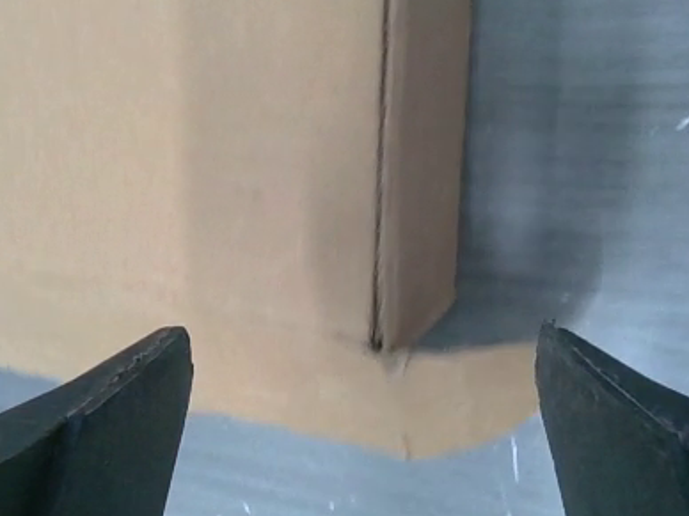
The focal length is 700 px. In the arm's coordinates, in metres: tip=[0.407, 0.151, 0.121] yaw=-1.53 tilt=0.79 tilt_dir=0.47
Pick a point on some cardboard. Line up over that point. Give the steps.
Cardboard: pixel (137, 70)
Where the gripper would land: (478, 256)
Offset right in the image: about -0.093 m
Offset up in the image: about 0.062 m
Image right, in the arm's axes = (cos(yaw), sin(yaw)) = (cos(-1.53), sin(-1.53)) = (0.041, -0.999)
Image up, in the arm's axes = (-sin(yaw), cos(yaw)) = (0.999, 0.041)
Move = offset right * image right + offset up * image up = -0.093 * (0.041, -0.999) + 0.062 * (0.999, 0.041) = (0.058, 0.095) m
Target = tip + move = (0.407, 0.151) + (0.058, 0.095) = (0.465, 0.246) m
Distance to move = sqrt(0.058^2 + 0.095^2) = 0.111 m
Lined up before the move (within 0.02 m)? 0.111 >= 0.02, so no
